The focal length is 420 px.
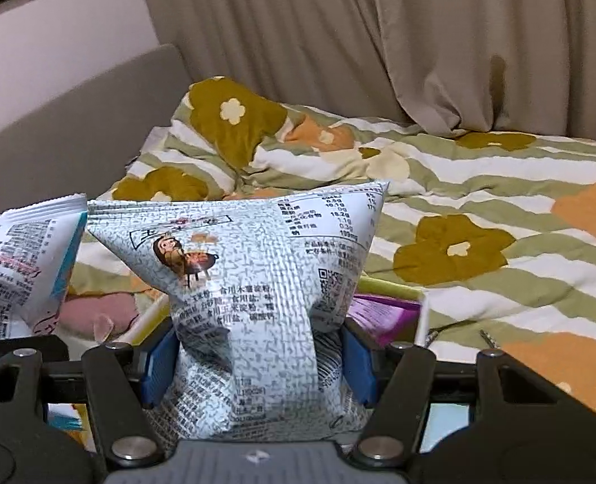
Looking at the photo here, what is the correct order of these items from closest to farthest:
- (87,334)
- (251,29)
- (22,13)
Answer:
(87,334) < (22,13) < (251,29)

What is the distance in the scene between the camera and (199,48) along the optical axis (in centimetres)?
153.3

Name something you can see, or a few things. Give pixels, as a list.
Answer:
- grey snack bag (250, 285)

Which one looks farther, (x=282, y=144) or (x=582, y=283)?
(x=282, y=144)

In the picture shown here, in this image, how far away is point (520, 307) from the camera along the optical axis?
2.192 feet

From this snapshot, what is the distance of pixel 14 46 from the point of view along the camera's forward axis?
1006 millimetres

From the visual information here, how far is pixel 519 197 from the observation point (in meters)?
0.907

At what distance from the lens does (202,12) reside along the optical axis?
1.421 m

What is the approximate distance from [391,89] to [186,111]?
2.237ft

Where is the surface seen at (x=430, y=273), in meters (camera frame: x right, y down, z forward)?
(0.262, 0.063, 0.800)

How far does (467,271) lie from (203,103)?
0.886 meters

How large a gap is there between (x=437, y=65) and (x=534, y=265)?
75.5cm

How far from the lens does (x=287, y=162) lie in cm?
115.5

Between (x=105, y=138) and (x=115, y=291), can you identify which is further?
(x=105, y=138)

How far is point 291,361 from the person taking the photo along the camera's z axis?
0.101 metres

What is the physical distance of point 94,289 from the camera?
0.849 meters

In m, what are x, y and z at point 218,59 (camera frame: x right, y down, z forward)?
(-0.305, -0.726, 1.538)

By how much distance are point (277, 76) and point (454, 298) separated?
113.1 centimetres
